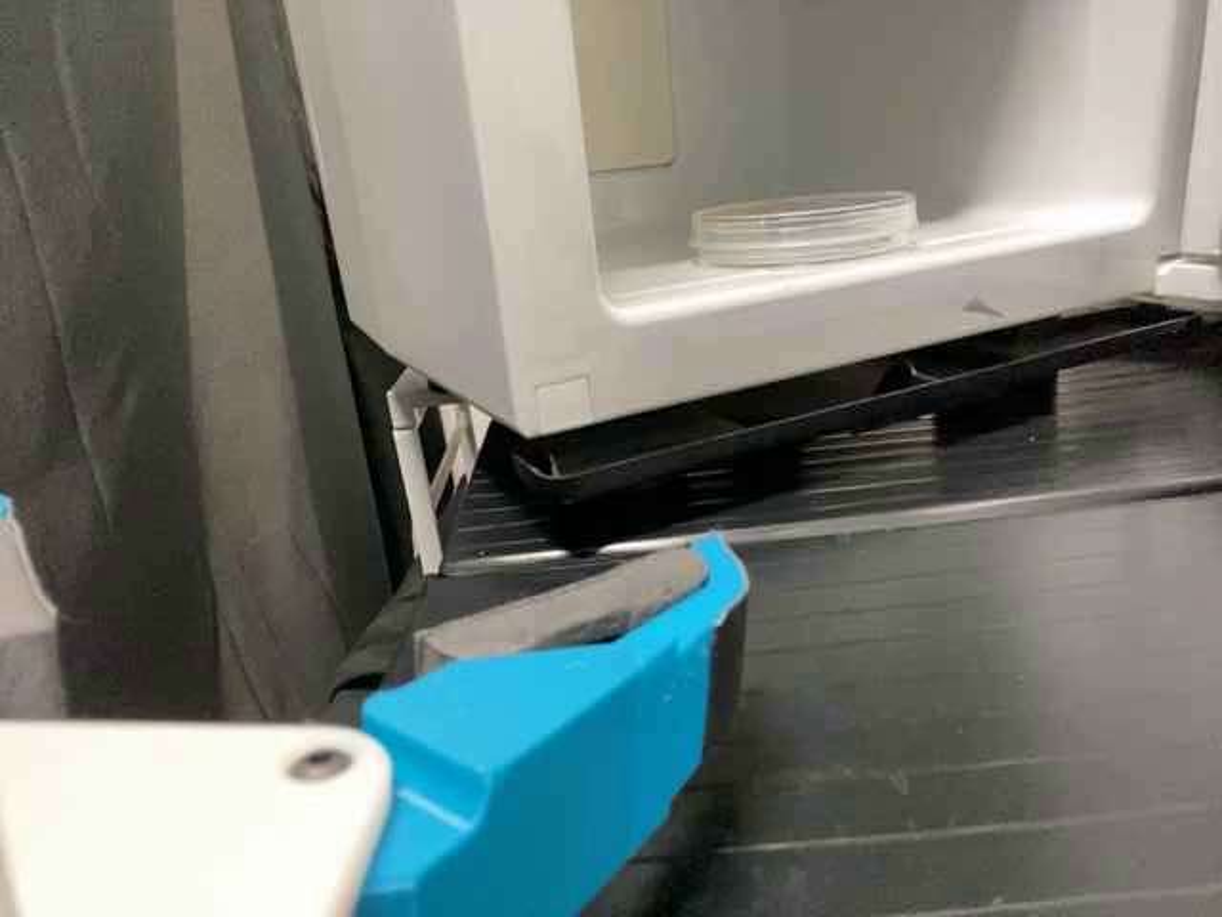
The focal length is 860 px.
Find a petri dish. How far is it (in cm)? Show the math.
Location: (812, 228)
Endpoints: (691, 240), (917, 219)
Size in pixels = √((917 - 691)² + (240 - 219)²) = 227 px
True size ≈ 9.0 cm
Distance from the camera = focal length × true size / size in pixels = 860 × 9.0 / 227 = 34.1 cm
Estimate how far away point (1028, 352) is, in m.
0.348
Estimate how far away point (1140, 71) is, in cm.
35.9
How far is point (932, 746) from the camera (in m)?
0.174
